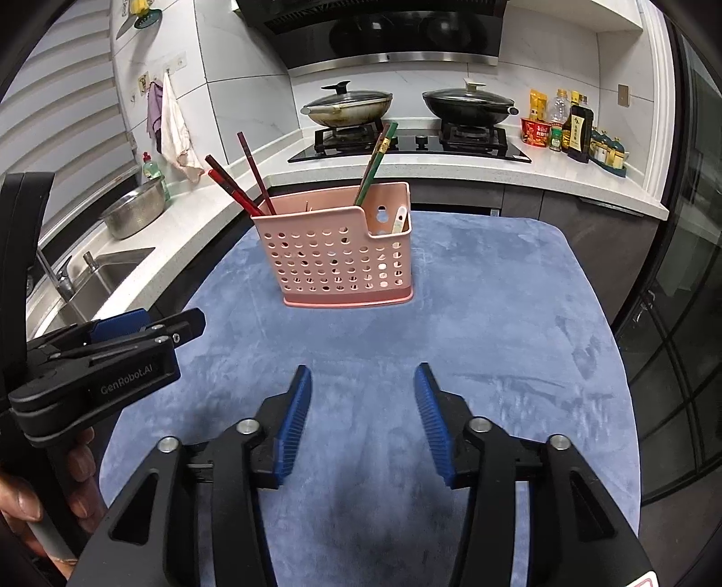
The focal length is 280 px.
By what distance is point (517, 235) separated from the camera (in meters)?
0.459

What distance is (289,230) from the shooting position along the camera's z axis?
0.305 m

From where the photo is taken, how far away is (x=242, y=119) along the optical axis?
29.48 inches

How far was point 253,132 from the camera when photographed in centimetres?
82.4

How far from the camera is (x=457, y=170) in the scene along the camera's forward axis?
62.7cm

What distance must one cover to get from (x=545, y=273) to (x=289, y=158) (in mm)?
807

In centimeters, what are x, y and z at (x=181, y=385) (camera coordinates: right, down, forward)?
(-25.1, 11.3, 31.7)

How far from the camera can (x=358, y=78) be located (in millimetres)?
927

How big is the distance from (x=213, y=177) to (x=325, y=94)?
111.2 centimetres

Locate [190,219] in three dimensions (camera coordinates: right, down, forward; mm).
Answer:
(-439, -215, 591)

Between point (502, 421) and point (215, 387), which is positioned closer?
point (502, 421)

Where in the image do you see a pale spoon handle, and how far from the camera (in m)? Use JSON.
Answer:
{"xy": [400, 219], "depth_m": 0.345}

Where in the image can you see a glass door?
[677, 289]

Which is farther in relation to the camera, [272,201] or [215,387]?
[272,201]

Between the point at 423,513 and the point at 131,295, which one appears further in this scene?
the point at 131,295

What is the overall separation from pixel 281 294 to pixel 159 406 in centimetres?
25.4

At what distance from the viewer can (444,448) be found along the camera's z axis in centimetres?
7.5

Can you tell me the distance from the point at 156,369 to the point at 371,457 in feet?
0.687

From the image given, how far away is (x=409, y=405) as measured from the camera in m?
0.271
